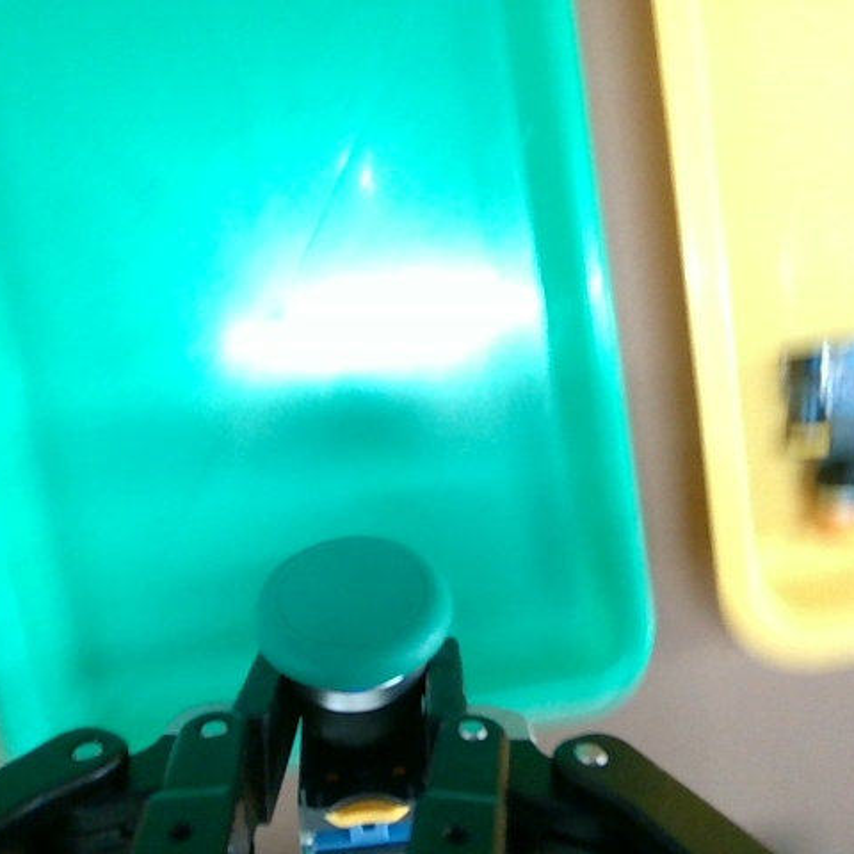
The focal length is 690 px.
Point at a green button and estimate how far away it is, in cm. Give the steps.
Position in the image: (356, 614)
Endpoints: (258, 614), (451, 614)
Span in the image = 451 - 258 = 193 px
Actual span ≈ 3.8 cm
Depth = focal length × actual span / span in the image = 690 × 3.8 / 193 = 13.6 cm
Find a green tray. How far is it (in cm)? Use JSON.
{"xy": [249, 271], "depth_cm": 27.2}
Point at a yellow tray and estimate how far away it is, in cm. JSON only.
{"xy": [822, 116], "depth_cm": 27.4}
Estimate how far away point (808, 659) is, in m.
0.296
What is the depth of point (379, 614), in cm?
13.4
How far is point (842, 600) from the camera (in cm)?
27.6
